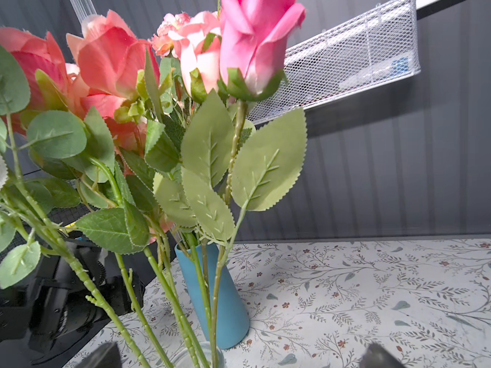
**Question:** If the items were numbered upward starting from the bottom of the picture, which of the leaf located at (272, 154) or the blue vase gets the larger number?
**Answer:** The leaf

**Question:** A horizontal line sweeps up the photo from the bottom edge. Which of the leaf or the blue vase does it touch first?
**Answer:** The blue vase

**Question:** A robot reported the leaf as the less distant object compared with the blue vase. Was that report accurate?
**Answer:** Yes

